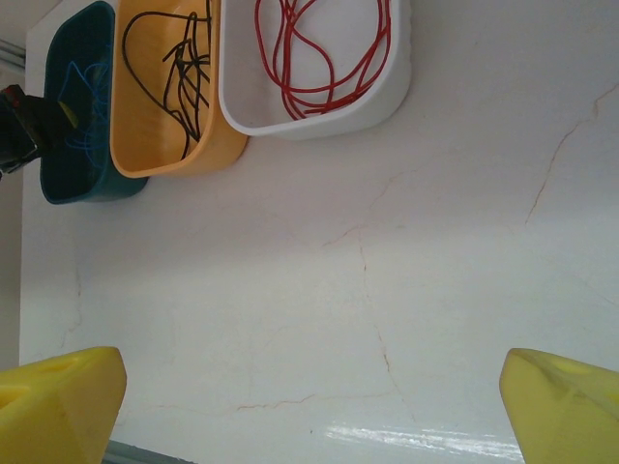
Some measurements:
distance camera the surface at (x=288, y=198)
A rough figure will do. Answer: Its depth is about 0.36 m.
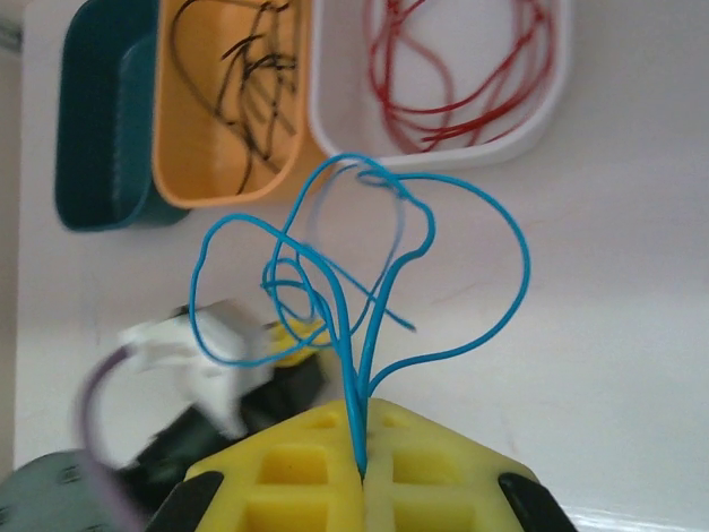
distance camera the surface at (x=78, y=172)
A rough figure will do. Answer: Its depth is about 0.48 m.
